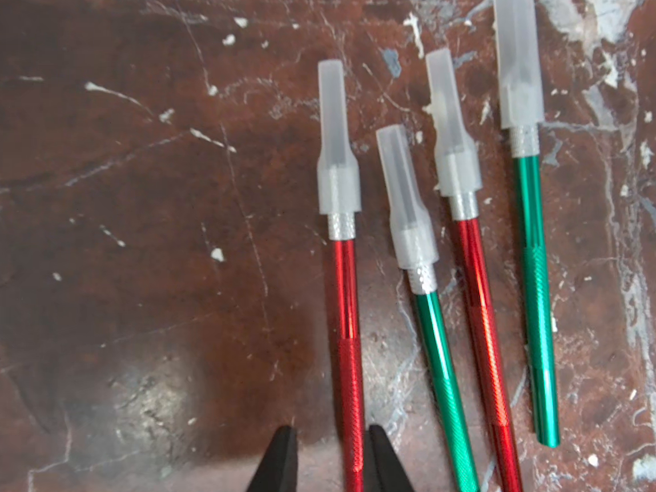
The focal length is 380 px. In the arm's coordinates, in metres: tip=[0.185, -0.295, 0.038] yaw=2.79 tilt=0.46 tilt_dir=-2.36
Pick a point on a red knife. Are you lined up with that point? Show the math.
Red knife: at (347, 360)
Where the gripper would land: (311, 389)
Offset right in the image ≈ 0.011 m
Offset up in the image ≈ 0.010 m
Image right, in the arm's axes = (cos(yaw), sin(yaw)) = (cos(2.79), sin(2.79)) = (-0.939, 0.344)
Image up, in the arm's axes = (-sin(yaw), cos(yaw)) = (-0.344, -0.939)
Move = offset right · image right + offset up · image up = 0.011 · (-0.939, 0.344) + 0.010 · (-0.344, -0.939) = (-0.014, -0.006) m
New position = tip + move = (0.185, -0.295) + (-0.014, -0.006) = (0.171, -0.301) m
Length of the move = √((-0.014)² + (-0.006)²) = 0.015 m
Lined up (within 0.02 m)? 0.015 < 0.02, so yes
